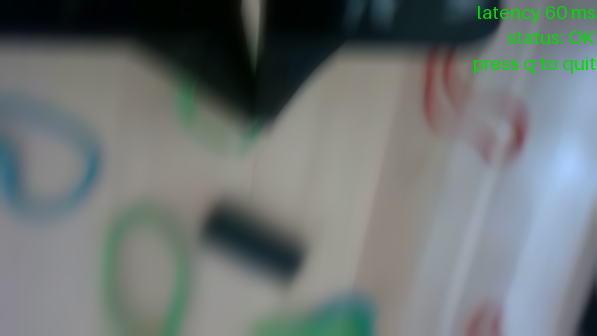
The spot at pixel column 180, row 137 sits 14.4 cm from the camera.
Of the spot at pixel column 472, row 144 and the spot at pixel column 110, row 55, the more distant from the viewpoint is the spot at pixel column 472, row 144.
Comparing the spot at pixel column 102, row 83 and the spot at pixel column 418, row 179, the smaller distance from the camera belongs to the spot at pixel column 102, row 83.
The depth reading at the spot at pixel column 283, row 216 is 16.7 cm.
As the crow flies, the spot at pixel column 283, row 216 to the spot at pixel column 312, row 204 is 1.8 cm.
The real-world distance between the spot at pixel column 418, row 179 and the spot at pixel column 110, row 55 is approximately 17.6 cm.
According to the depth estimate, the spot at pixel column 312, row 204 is 17.1 cm from the camera.
